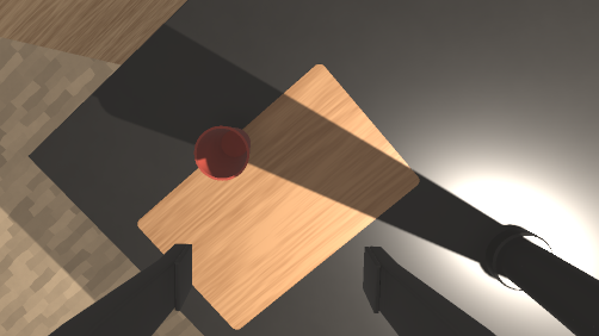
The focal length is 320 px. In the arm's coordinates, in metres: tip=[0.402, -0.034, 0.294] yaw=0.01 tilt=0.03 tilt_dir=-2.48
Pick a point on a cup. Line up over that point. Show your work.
Cup: at (222, 153)
Going straight down, the gripper lands at: (284, 155)
Error right in the picture ≈ -0.091 m
Error up in the picture ≈ 0.004 m
Picture right, in the arm's axes = (cos(yaw), sin(yaw)) = (cos(0.01), sin(0.01)) = (1.000, 0.010)
Picture up, in the arm's axes = (-sin(yaw), cos(yaw)) = (-0.010, 1.000)
Move = error right · picture right + error up · picture up = -0.091 · (1.000, 0.010) + 0.004 · (-0.010, 1.000) = (-0.091, 0.003) m
New position = tip + move = (0.402, -0.034) + (-0.091, 0.003) = (0.311, -0.031) m
Length of the move = √((-0.091)² + 0.003²) = 0.091 m
Lined up before the move (within 0.02 m)? 0.091 ≥ 0.02, so no
